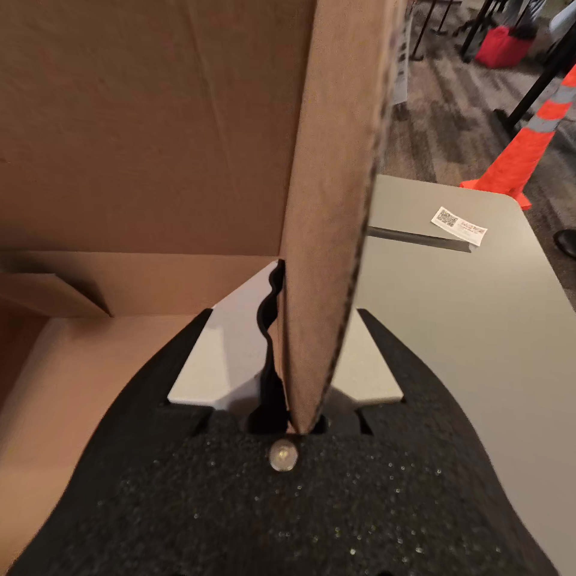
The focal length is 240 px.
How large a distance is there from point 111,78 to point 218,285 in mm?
179

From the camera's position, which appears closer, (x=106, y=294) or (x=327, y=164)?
(x=327, y=164)

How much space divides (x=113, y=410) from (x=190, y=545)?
38 millimetres

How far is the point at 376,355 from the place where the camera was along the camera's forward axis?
0.076 metres

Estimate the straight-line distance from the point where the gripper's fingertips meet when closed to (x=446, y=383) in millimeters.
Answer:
272

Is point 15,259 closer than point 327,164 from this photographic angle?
No

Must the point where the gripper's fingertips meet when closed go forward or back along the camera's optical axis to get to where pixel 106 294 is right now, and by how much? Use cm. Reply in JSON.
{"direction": "forward", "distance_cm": 11.3}

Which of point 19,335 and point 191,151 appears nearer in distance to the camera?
point 191,151

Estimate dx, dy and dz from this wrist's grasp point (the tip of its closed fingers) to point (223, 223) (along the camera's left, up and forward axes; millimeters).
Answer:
(46, 32, 24)

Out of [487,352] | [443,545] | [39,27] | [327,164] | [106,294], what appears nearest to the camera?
[443,545]

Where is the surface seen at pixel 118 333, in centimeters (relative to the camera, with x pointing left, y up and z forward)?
(20.5, -5.5, 29.3)

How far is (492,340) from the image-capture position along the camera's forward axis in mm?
326

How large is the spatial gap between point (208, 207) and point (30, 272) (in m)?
0.209

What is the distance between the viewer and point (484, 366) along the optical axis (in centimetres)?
30.6

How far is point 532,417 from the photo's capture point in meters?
0.279

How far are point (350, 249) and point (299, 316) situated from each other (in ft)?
0.145

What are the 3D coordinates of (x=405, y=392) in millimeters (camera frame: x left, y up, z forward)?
(-32, -28, 65)

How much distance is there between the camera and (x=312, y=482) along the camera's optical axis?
45mm

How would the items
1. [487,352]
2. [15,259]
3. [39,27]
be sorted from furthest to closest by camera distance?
[487,352], [15,259], [39,27]

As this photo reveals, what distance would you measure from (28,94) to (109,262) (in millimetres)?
142

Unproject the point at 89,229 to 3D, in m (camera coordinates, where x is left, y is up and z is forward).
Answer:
(0.149, 0.044, 0.181)

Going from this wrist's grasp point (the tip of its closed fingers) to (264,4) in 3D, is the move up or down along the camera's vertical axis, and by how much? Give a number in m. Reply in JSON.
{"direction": "up", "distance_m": 0.077}

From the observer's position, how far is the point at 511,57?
9.055 feet

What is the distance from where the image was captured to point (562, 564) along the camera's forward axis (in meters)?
0.216

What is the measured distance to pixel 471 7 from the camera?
4.070 metres

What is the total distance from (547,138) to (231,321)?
183.3 centimetres

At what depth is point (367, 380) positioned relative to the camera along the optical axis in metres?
0.069
